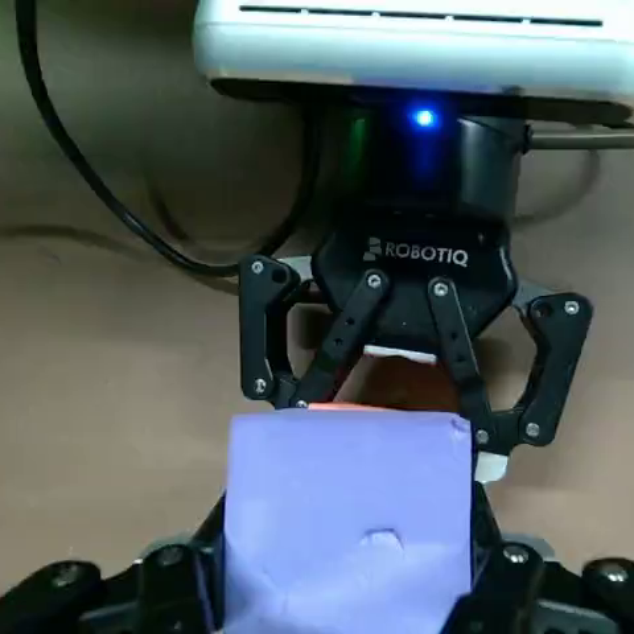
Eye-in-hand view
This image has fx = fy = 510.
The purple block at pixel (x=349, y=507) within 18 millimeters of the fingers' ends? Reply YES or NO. NO
